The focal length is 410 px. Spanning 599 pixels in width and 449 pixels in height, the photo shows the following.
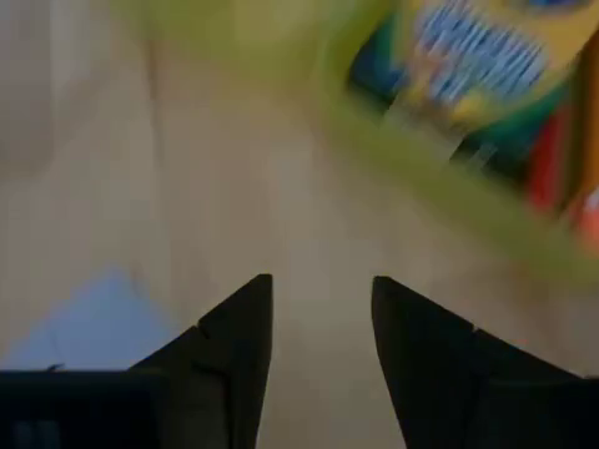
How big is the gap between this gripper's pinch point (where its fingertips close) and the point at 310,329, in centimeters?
4.3

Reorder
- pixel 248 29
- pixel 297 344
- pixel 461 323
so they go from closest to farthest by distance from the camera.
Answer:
1. pixel 461 323
2. pixel 297 344
3. pixel 248 29

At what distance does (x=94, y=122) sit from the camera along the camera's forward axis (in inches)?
7.09

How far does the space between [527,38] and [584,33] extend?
0.072 ft

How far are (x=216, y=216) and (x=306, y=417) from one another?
3.25 inches

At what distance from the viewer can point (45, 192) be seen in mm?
168

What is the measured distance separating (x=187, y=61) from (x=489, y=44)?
0.132m

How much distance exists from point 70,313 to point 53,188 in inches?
2.20

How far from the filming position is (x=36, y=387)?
3.3cm

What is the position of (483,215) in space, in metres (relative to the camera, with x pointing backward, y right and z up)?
(-0.148, 0.067, 0.003)

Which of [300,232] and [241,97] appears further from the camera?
[241,97]

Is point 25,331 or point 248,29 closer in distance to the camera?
point 25,331

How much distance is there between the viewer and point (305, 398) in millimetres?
140

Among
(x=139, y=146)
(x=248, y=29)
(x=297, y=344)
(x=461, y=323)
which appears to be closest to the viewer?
(x=461, y=323)

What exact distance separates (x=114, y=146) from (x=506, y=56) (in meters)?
0.165

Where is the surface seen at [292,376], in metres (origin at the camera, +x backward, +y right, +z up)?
(-0.143, -0.003, -0.054)

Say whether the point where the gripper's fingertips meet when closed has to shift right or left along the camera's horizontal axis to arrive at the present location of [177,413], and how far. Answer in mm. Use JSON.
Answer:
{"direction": "left", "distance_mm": 20}

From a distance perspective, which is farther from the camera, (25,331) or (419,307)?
(25,331)

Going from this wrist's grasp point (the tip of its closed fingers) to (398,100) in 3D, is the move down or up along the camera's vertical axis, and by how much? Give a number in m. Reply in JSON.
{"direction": "up", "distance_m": 0.066}

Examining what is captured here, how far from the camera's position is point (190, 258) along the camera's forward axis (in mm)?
158

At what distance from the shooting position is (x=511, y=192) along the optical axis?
150mm

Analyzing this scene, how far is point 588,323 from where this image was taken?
14.9cm

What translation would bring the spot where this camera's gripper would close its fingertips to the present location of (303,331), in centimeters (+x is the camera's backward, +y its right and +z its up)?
(-3.9, -0.7, -1.9)

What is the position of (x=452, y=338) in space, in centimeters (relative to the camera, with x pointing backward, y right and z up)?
(-7.0, 2.7, -2.0)

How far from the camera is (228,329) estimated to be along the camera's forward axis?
72 mm

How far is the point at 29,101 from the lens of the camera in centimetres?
18.5

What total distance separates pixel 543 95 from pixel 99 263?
0.594ft
